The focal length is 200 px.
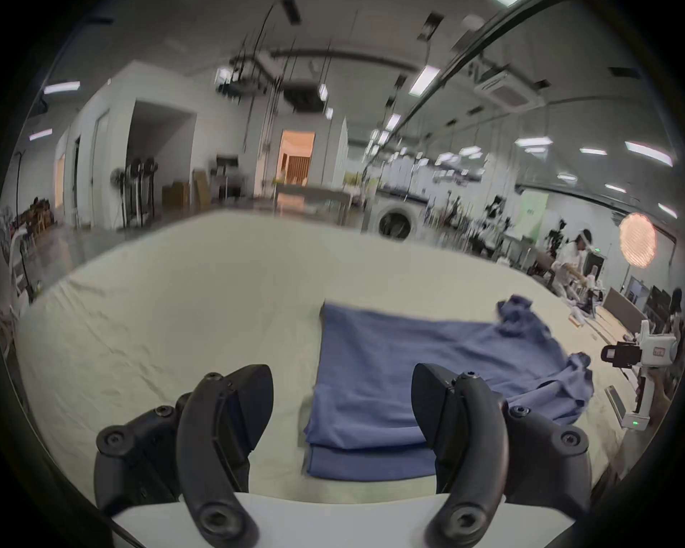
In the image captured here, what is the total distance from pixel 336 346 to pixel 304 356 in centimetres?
4.9

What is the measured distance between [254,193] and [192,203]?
2.181 m

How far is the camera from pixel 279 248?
60.9 centimetres

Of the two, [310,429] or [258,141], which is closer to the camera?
[310,429]

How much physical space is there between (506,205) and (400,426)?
27.051 ft

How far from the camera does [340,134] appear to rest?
5.781m

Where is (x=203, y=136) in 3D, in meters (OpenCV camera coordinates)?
(-3.546, -3.525, 3.622)

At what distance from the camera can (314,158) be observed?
6.073m

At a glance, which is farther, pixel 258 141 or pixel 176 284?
pixel 258 141

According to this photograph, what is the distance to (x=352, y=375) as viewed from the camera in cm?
24.6

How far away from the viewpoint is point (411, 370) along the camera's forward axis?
0.267 metres

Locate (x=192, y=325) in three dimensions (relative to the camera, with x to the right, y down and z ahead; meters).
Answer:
(-0.234, 0.081, 0.256)

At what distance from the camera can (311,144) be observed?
5869mm

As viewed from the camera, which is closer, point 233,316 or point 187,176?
point 233,316

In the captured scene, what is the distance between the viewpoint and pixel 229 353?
236 millimetres

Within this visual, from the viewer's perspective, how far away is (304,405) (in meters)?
0.198

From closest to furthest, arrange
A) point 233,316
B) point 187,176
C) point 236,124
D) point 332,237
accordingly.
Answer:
point 233,316 → point 332,237 → point 187,176 → point 236,124

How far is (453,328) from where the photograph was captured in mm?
362

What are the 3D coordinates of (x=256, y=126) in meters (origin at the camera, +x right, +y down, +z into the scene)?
(-2.704, -4.647, 4.926)

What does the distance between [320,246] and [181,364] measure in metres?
0.563

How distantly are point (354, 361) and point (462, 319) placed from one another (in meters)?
0.299

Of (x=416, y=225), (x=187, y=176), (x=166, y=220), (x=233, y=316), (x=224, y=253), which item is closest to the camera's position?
(x=233, y=316)

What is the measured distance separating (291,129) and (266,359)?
24.524 ft
